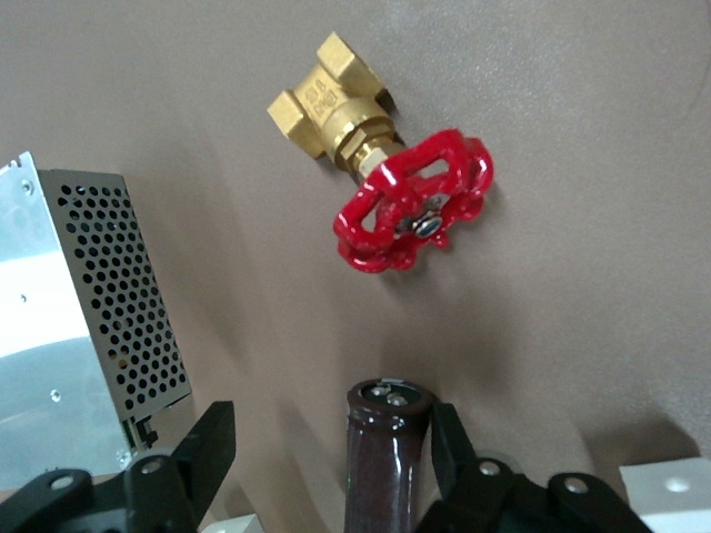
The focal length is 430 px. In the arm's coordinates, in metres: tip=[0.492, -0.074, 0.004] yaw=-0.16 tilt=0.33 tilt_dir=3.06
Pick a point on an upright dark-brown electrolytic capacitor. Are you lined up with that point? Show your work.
Upright dark-brown electrolytic capacitor: at (383, 466)
Spot straight below the gripper: (342, 420)
Gap right in the image ≈ 0.025 m
Gap up in the image ≈ -0.001 m
Image right, in the arm's axes = (cos(yaw), sin(yaw)) = (cos(-0.16), sin(-0.16)) = (0.987, -0.159)
Image up, in the arm's axes = (-sin(yaw), cos(yaw)) = (0.159, 0.987)
Move = gap right × image right + gap up × image up = 0.025 × (0.987, -0.159) + (-0.001) × (0.159, 0.987) = (0.025, -0.005) m
New position = tip + move = (0.492, -0.074) + (0.025, -0.005) = (0.517, -0.079) m
Length of the move = √(0.025² + (-0.005)²) = 0.025 m
Lined up (within 0.02 m)? 0.025 ≥ 0.02, so no
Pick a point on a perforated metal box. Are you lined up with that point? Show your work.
Perforated metal box: at (100, 322)
Spot straight below the gripper: (342, 420)
Gap right in the image ≈ -0.089 m
Gap up in the image ≈ 0.042 m
Image right, in the arm's axes = (cos(yaw), sin(yaw)) = (cos(-0.16), sin(-0.16)) = (0.987, -0.159)
Image up, in the arm's axes = (-sin(yaw), cos(yaw)) = (0.159, 0.987)
Move = gap right × image right + gap up × image up = -0.089 × (0.987, -0.159) + 0.042 × (0.159, 0.987) = (-0.081, 0.056) m
New position = tip + move = (0.492, -0.074) + (-0.081, 0.056) = (0.411, -0.018) m
Length of the move = √((-0.081)² + 0.056²) = 0.098 m
Lined up (within 0.02 m)? 0.098 ≥ 0.02, so no
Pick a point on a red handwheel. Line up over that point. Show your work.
Red handwheel: at (411, 200)
Spot straight below the gripper: (342, 420)
Gap right in the image ≈ 0.039 m
Gap up in the image ≈ 0.085 m
Image right, in the arm's axes = (cos(yaw), sin(yaw)) = (cos(-0.16), sin(-0.16)) = (0.987, -0.159)
Image up, in the arm's axes = (-sin(yaw), cos(yaw)) = (0.159, 0.987)
Move = gap right × image right + gap up × image up = 0.039 × (0.987, -0.159) + 0.085 × (0.159, 0.987) = (0.052, 0.078) m
New position = tip + move = (0.492, -0.074) + (0.052, 0.078) = (0.544, 0.004) m
Length of the move = √(0.052² + 0.078²) = 0.094 m
Lined up before moving (within 0.02 m)? 0.094 ≥ 0.02, so no
